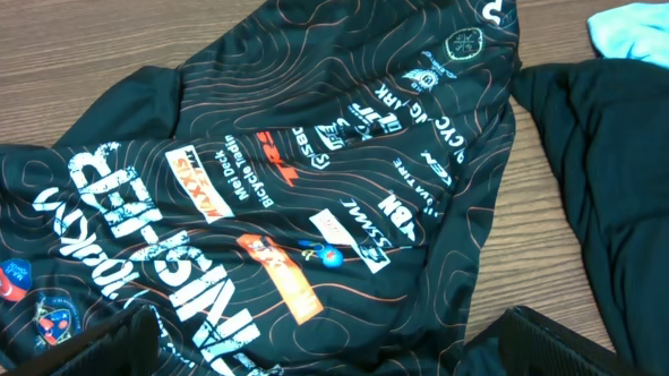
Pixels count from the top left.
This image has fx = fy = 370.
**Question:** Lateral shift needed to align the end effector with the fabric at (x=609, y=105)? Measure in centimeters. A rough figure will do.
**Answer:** Right 25 centimeters.

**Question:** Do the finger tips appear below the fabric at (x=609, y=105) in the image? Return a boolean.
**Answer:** True.

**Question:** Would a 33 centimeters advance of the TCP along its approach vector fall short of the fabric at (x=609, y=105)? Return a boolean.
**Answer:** False

